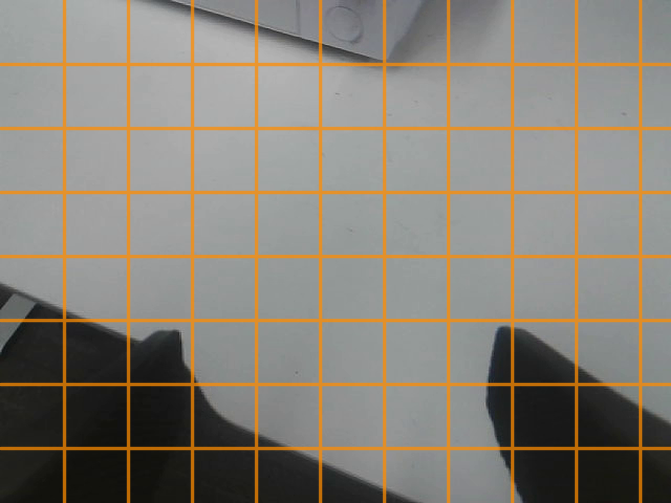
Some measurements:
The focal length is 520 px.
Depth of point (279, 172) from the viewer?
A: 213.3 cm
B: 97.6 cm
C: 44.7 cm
C
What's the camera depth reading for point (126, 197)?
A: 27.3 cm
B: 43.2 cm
B
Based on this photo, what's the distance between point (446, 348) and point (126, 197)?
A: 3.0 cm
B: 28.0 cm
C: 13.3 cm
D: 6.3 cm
B
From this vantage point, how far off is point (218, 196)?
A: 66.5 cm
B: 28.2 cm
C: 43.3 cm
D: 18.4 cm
C
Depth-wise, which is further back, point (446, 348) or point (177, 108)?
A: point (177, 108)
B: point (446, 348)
A
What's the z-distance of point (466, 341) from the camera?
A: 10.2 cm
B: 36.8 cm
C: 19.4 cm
B
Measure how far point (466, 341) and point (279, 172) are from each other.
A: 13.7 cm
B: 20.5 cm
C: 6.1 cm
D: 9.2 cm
B
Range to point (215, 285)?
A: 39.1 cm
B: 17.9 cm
A
